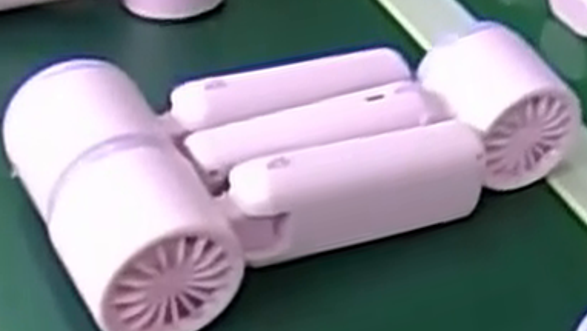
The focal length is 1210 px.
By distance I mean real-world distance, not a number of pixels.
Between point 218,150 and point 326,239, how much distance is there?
0.055 meters

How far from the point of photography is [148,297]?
16.58 inches

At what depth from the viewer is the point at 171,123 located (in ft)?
1.613

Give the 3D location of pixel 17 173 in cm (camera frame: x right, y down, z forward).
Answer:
(-11.4, 0.3, 51.4)

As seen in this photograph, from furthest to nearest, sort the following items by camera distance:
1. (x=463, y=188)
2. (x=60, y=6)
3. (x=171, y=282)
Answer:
(x=60, y=6) > (x=463, y=188) > (x=171, y=282)

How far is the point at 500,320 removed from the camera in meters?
0.506

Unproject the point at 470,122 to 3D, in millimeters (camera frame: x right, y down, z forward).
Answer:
(72, -17, 487)

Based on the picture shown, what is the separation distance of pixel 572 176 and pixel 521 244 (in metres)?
0.037

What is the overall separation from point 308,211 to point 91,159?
0.267 ft

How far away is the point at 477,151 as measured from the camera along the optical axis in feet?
1.583

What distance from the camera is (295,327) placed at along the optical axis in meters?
0.479

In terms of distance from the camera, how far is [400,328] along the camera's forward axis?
0.500 metres

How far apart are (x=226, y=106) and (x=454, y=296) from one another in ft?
0.411

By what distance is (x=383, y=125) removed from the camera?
484 millimetres

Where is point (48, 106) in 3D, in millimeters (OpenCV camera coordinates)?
(-97, -23, 487)

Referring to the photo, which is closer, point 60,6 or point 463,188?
point 463,188

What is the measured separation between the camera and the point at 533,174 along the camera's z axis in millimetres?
520

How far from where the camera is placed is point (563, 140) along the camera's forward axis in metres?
0.516

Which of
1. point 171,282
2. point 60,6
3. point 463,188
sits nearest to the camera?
point 171,282

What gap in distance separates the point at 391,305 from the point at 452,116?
8.3cm

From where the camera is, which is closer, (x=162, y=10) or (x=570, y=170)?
(x=570, y=170)

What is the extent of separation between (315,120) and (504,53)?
89 millimetres

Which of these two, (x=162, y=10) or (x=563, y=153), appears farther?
(x=162, y=10)
